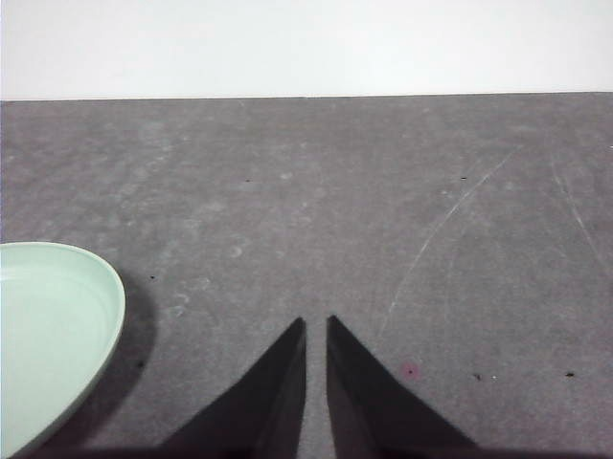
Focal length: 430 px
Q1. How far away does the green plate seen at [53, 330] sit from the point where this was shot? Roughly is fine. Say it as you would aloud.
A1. twenty-nine centimetres

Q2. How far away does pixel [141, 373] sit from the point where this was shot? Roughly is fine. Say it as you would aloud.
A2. twenty-six centimetres

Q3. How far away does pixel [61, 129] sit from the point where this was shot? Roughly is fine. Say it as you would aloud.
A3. sixty centimetres

